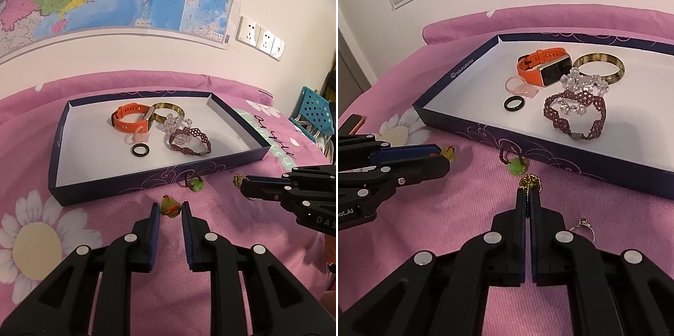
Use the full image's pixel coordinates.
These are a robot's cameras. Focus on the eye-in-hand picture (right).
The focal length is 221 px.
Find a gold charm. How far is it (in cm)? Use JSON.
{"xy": [530, 181], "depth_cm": 12.6}
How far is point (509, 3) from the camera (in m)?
0.389
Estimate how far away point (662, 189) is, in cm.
12.0
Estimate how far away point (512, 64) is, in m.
0.291
